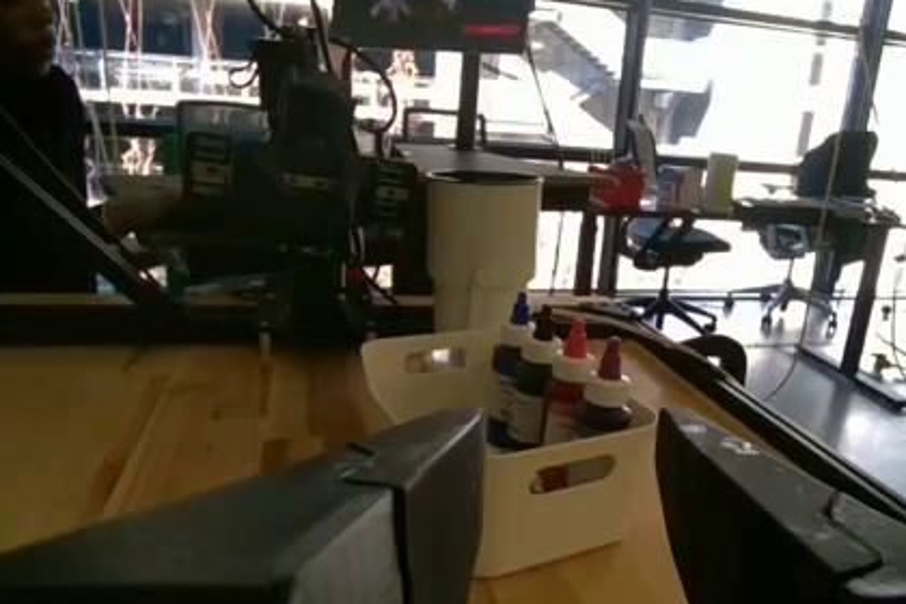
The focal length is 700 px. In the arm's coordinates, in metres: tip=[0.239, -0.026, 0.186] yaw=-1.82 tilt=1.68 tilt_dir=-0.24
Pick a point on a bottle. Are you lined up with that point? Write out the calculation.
Bottle: at (516, 331)
Going straight down, the gripper lands: below the picture
Error right in the picture: about -0.003 m
Error up in the picture: about 0.414 m
Picture right, in the arm's axes = (cos(yaw), sin(yaw)) = (cos(-1.82), sin(-1.82)) = (-0.247, -0.969)
Picture up, in the arm's axes = (-sin(yaw), cos(yaw)) = (0.969, -0.247)
Move = error right * picture right + error up * picture up = -0.003 * (-0.247, -0.969) + 0.414 * (0.969, -0.247) = (0.402, -0.099) m
Target = tip + move = (0.239, -0.026) + (0.402, -0.099) = (0.641, -0.125) m
Length of the move = sqrt(0.402^2 + (-0.099)^2) = 0.414 m
Lined up (within 0.02 m)? 0.414 >= 0.02, so no
